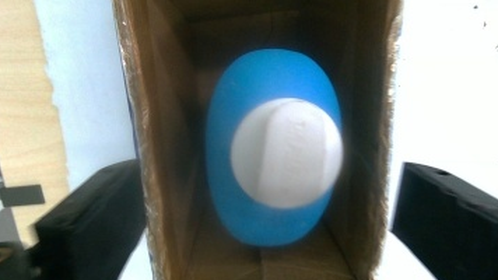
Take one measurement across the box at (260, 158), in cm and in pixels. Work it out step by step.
Actual span ≈ 8.8 cm
Edges: (141, 158), (388, 158)
Span in the image = 388 - 141 = 247 px
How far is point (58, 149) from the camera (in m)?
0.304
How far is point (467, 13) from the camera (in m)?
0.253
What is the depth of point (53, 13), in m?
0.263
